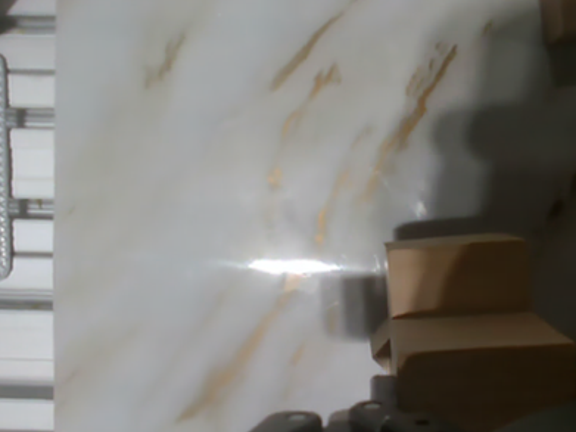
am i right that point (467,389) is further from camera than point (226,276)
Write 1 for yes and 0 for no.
0
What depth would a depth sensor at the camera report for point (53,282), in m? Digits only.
0.347
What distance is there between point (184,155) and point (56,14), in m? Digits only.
0.092
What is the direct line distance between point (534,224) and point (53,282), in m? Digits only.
0.241
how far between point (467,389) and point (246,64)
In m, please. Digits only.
0.206
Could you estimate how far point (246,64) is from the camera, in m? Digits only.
0.335
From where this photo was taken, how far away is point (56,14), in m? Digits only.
0.345
